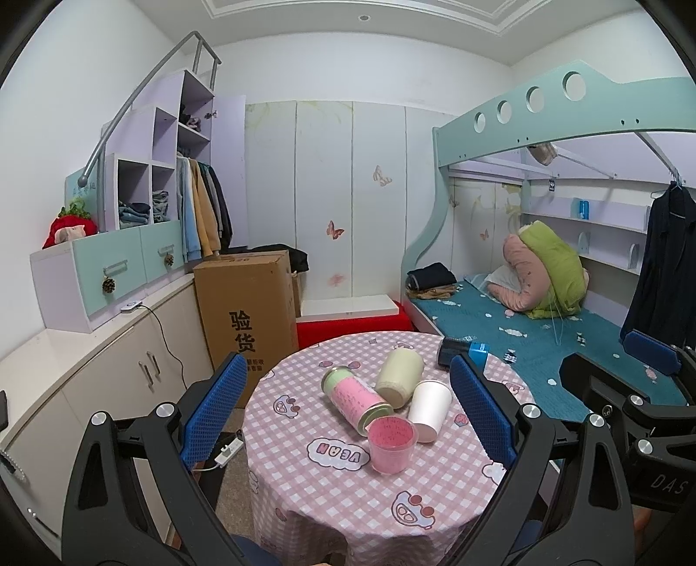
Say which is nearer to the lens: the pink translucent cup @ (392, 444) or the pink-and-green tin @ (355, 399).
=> Closer: the pink translucent cup
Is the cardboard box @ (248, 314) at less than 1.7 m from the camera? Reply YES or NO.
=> YES
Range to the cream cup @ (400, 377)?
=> I'd say 0.431 m.
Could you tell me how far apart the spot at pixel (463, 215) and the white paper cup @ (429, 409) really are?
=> Around 1.882 m, point to point.
